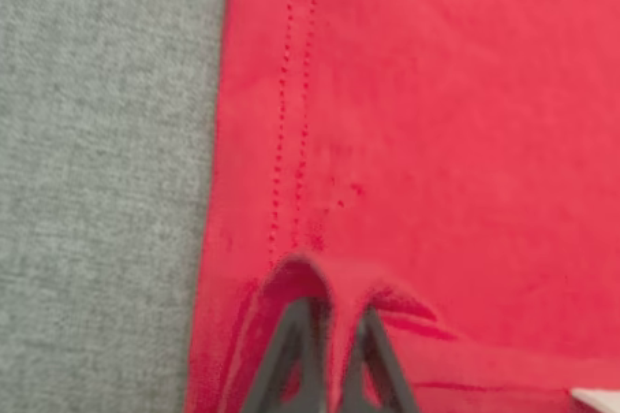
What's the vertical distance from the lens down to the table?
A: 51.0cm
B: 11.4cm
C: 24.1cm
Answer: B
